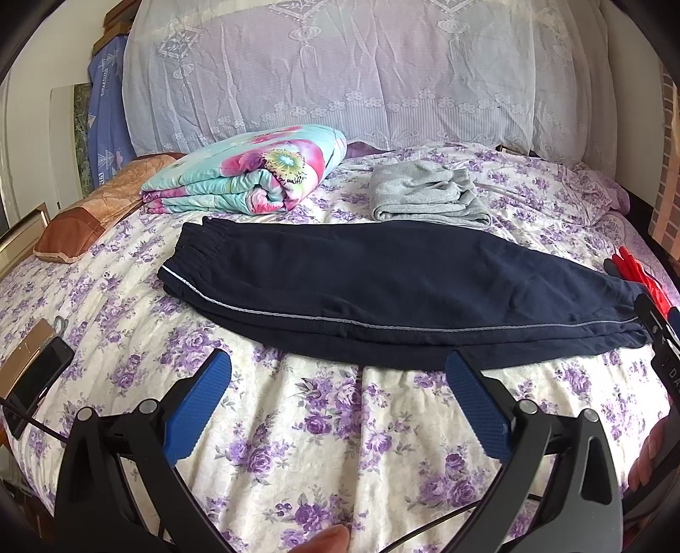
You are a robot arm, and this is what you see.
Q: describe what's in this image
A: A gripper's two blue-padded jaws point toward folded navy pants with a light stripe on a floral bed, with a folded grey garment, a rolled colorful quilt and a brown pillow behind them.
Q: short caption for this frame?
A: Folded navy pants in front of gripper jaws
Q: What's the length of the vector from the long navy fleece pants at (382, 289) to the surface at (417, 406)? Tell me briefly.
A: 134 mm or so.
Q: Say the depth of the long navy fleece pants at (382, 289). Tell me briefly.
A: It's 281 mm away.
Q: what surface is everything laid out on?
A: a bed with a purple floral sheet
